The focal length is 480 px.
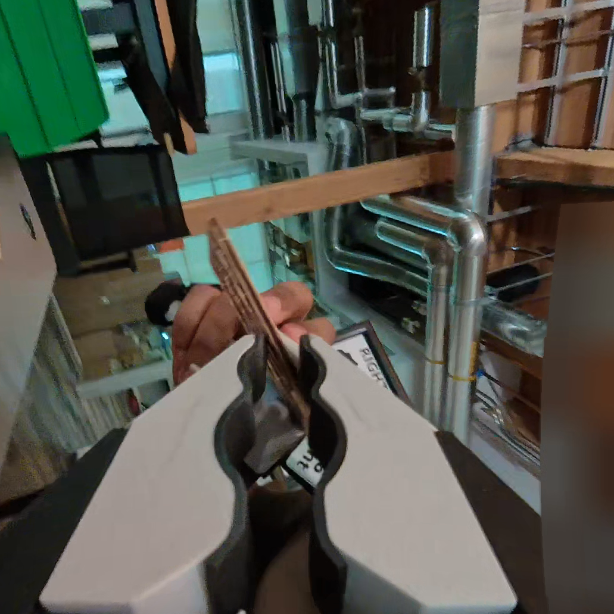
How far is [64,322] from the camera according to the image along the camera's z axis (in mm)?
4183

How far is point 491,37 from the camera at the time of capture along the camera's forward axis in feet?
8.698

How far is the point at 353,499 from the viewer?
75 millimetres

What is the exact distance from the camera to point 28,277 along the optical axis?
0.410 metres

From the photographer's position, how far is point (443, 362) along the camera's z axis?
3212mm

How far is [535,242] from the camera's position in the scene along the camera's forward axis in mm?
3552

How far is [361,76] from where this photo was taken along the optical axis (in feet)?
14.580
